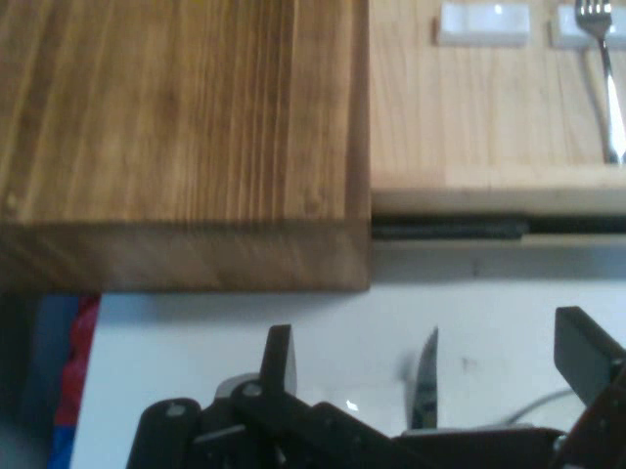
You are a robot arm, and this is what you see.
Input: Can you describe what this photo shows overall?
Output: A dark gripper reaches in from the bottom over a white surface, with a pointed metal blade between its jaws. Above it are a brown stained wooden block or box on the left and a lighter wooden surface on the right. A fork rests on a small white holder on the lighter wood.
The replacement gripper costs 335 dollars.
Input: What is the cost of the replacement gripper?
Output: The replacement gripper costs 335 dollars.
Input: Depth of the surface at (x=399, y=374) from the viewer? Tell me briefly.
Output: It's about 428 millimetres away.
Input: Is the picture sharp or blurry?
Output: Somewhat blurry.
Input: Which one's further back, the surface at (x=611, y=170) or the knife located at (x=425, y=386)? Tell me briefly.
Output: The knife located at (x=425, y=386), by depth.
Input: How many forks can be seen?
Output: One fork.
